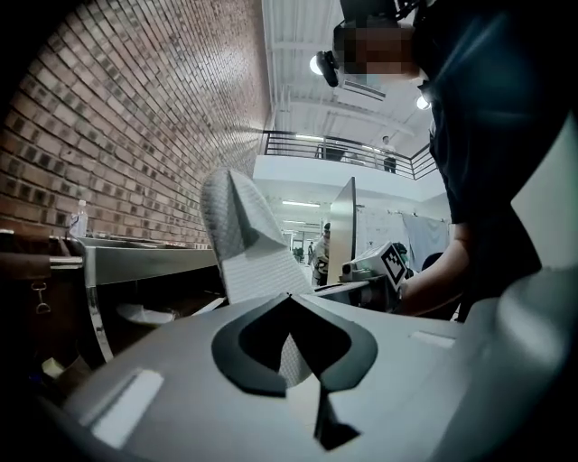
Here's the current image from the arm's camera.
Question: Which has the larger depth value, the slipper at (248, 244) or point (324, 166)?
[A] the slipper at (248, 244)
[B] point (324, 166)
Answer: B

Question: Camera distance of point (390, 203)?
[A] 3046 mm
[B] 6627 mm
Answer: A

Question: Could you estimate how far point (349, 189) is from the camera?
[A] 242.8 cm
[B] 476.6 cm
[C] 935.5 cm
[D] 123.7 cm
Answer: D

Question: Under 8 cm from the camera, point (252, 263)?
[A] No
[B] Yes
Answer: A

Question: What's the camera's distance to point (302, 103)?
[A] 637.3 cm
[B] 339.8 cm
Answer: B

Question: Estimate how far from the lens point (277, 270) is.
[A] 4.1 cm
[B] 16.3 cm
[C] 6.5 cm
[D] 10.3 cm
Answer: B

